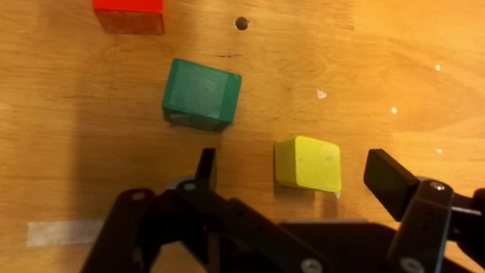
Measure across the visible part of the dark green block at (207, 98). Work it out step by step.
Actual size ~ 3.8 cm
Edge pixels: (165, 88), (236, 105)
Apparent size = sqrt((236 - 165)**2 + (105 - 88)**2) = 73 px
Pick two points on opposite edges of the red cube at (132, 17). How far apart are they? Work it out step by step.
Actual size ~ 3.6 cm
Edge pixels: (97, 17), (162, 17)
Apparent size = 162 - 97 = 65 px
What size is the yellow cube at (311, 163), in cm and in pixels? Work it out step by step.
Actual size ~ 4.2 cm
Edge pixels: (274, 158), (340, 167)
Apparent size = sqrt((340 - 274)**2 + (167 - 158)**2) = 67 px
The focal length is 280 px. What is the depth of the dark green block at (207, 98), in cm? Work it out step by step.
Depth = focal length * actual size / apparent size = 280 * 3.8 / 73 = 14.6 cm
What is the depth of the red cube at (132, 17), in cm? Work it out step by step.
Depth = focal length * actual size / apparent size = 280 * 3.6 / 65 = 15.5 cm
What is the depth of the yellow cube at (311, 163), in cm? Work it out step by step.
Depth = focal length * actual size / apparent size = 280 * 4.2 / 67 = 17.6 cm
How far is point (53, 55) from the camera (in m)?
0.169
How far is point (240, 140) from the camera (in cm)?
19.0
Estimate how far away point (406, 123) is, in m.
0.220
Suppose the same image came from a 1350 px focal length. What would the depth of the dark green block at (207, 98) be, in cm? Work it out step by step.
Depth = focal length * actual size / apparent size = 1350 * 3.8 / 73 = 70.3 cm
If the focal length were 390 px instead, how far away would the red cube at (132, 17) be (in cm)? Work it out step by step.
Depth = focal length * actual size / apparent size = 390 * 3.6 / 65 = 21.6 cm
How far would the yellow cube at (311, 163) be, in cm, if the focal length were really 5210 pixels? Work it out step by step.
Depth = focal length * actual size / apparent size = 5210 * 4.2 / 67 = 326.6 cm
